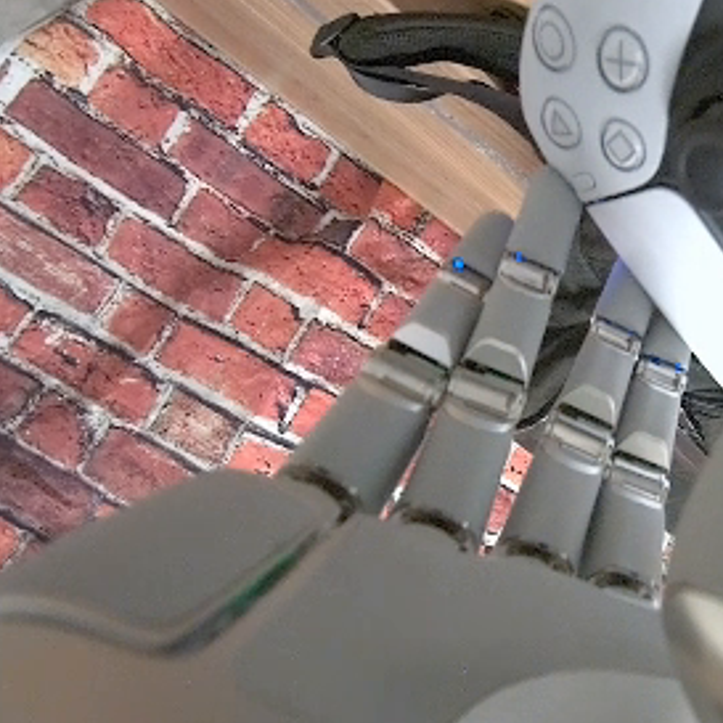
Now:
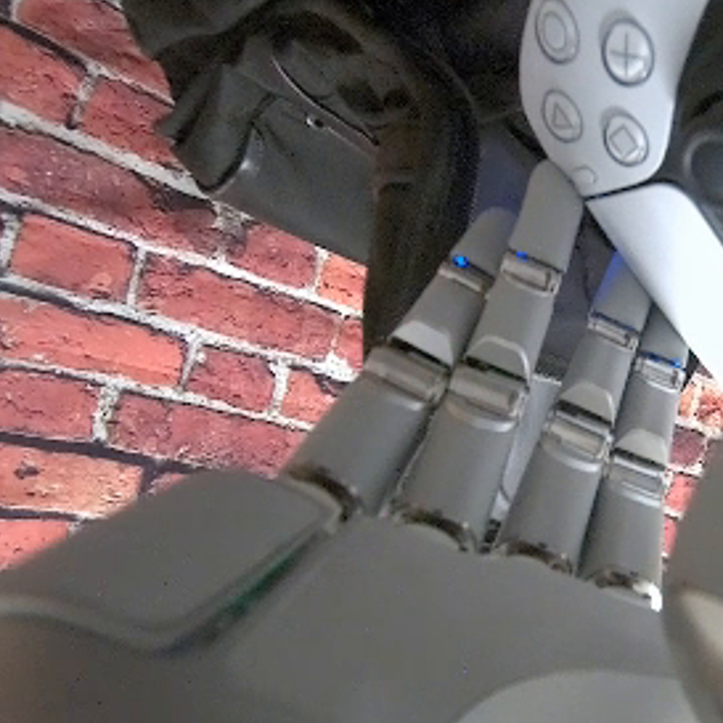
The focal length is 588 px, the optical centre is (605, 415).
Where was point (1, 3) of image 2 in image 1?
[340, 240]
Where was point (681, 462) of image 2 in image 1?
out of view
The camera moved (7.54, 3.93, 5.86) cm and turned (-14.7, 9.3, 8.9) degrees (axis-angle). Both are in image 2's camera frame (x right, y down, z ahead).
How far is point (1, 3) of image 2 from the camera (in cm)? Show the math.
Same point in image 1: (340, 240)
Lens distortion: small, but non-square pixels can throw off triangulation
Depth ≈ 53.5 cm
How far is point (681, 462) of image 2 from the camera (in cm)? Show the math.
Same point in image 1: out of view, so can't triangulate
Depth ≈ 95.9 cm
